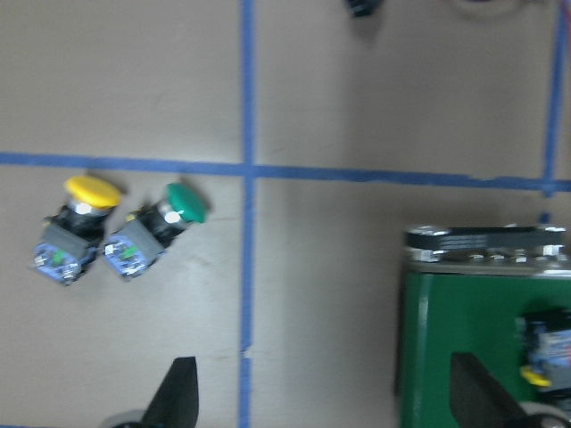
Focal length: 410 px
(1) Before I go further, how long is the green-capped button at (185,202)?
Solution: 1.6 inches
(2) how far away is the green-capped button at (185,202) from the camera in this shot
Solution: 12.7 inches
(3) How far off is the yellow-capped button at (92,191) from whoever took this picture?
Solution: 12.7 inches
